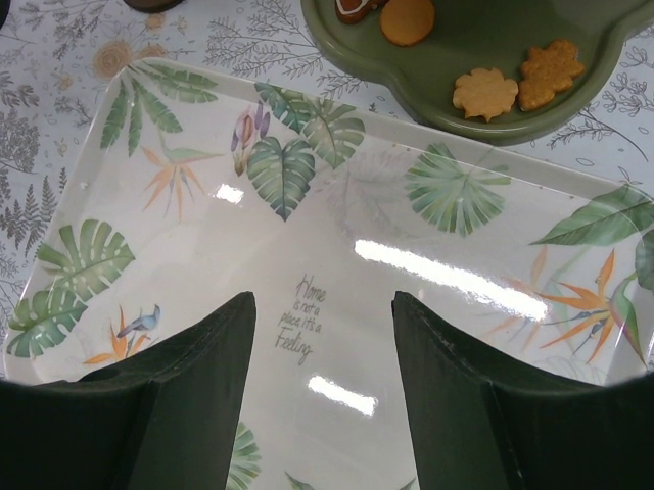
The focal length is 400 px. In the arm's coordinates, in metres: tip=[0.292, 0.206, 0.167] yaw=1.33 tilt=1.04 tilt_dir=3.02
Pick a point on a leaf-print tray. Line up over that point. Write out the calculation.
Leaf-print tray: at (217, 186)
Where the gripper would land: (368, 307)
Offset right in the image ≈ -0.121 m
Offset up in the image ≈ 0.098 m
Image right, in the arm's axes = (cos(yaw), sin(yaw)) = (cos(1.33), sin(1.33)) = (0.238, 0.971)
Image up, in the arm's axes = (-sin(yaw), cos(yaw)) = (-0.971, 0.238)
Move = offset right × image right + offset up × image up = -0.121 × (0.238, 0.971) + 0.098 × (-0.971, 0.238) = (-0.124, -0.094) m
New position = tip + move = (0.292, 0.206) + (-0.124, -0.094) = (0.168, 0.112) m
Distance to move = √((-0.124)² + (-0.094)²) = 0.156 m
Already lined up (within 0.02 m)? 0.156 ≥ 0.02, so no
